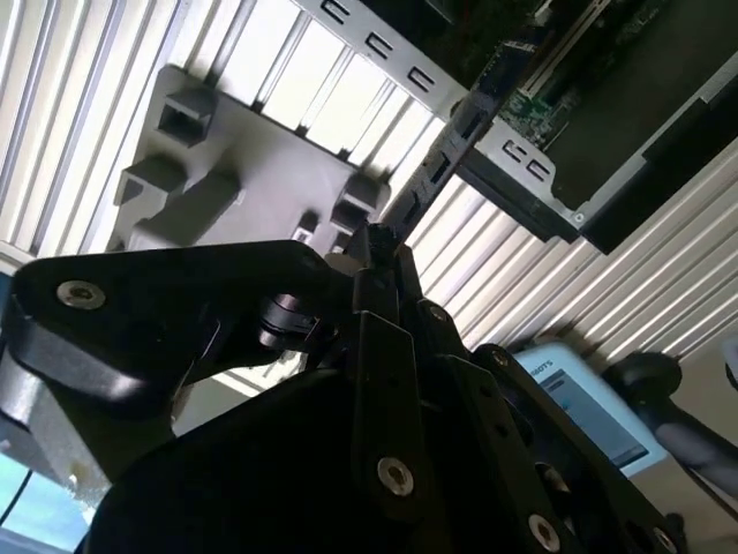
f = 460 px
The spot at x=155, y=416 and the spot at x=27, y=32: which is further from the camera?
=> the spot at x=27, y=32
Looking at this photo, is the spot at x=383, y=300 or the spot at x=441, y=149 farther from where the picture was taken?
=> the spot at x=441, y=149
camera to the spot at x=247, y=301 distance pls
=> approx. 3.6 inches
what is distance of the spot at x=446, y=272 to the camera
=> approx. 16.9 inches
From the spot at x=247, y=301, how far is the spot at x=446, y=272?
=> approx. 13.9 inches
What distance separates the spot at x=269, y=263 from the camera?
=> approx. 3.9 inches
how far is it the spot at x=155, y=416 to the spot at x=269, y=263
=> approx. 1.6 inches
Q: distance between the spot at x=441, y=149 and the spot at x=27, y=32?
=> approx. 14.8 inches
